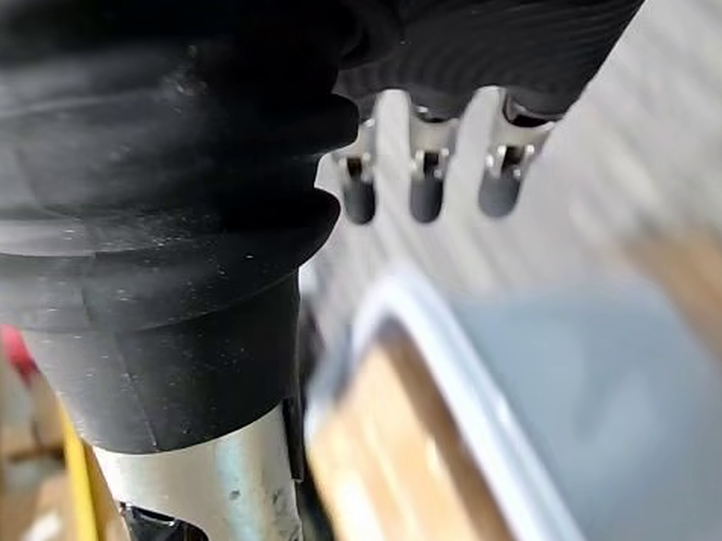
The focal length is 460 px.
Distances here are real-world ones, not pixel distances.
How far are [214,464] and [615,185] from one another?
693 millimetres

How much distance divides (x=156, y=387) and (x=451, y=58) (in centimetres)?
7.8

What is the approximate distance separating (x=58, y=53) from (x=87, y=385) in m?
0.05

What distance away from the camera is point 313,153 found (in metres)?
0.07

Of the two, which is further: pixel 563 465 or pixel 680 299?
pixel 680 299

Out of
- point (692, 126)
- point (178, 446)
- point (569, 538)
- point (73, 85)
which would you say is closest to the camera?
point (73, 85)

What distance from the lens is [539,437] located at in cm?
38.4

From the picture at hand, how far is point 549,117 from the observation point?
0.12 metres

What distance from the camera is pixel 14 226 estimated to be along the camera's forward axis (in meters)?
0.05

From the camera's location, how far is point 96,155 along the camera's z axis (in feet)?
0.16

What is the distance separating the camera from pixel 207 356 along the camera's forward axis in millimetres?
69

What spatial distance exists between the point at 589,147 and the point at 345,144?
2.268 ft

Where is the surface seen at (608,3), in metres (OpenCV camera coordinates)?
(0.042, -0.045, 0.077)

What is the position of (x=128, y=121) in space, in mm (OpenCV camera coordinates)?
(-25, -16, 49)

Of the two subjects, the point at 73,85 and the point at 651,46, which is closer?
the point at 73,85

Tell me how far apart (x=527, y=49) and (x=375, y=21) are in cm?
3.9

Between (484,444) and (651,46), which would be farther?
(651,46)

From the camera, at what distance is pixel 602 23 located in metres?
0.08

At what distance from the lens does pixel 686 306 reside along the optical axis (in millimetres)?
569

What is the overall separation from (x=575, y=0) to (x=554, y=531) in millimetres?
375

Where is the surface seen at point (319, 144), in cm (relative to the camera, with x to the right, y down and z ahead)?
(-0.6, -1.8, 6.5)

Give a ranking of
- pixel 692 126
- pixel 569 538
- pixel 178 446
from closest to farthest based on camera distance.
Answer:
pixel 178 446 < pixel 569 538 < pixel 692 126

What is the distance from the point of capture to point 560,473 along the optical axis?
37.4 cm
